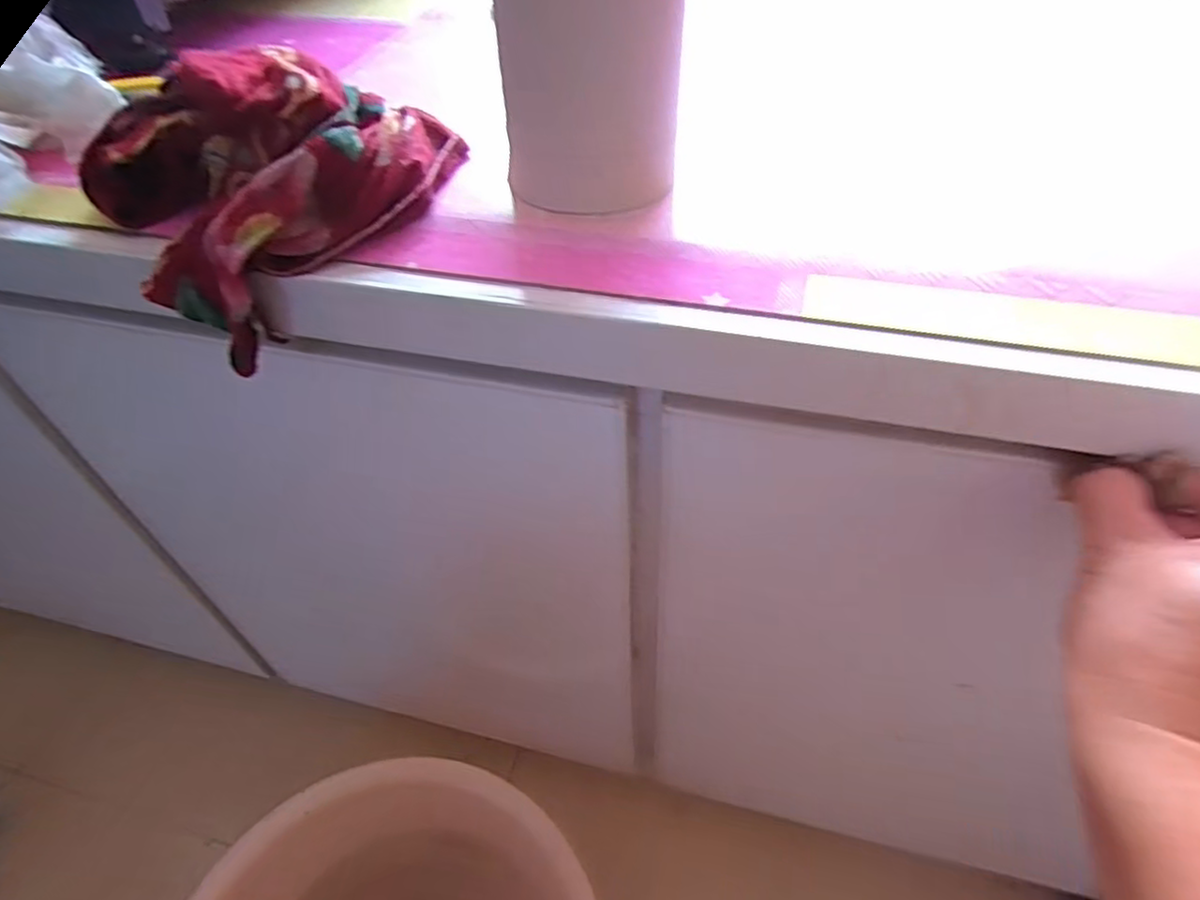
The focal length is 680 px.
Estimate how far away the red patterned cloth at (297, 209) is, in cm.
34.2
